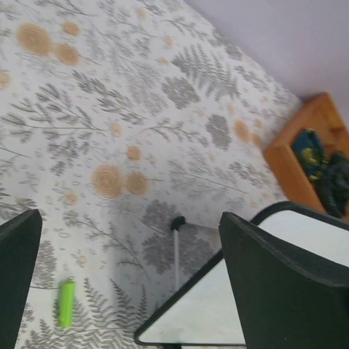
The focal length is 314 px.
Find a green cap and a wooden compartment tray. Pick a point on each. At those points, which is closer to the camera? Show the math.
Green cap: at (66, 303), depth ≈ 29.9 cm
Wooden compartment tray: at (321, 153), depth ≈ 56.1 cm
Comparison: 29.9 < 56.1
Closer: green cap
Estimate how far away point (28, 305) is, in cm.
28.6
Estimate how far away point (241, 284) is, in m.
0.120
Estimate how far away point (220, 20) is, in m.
0.564
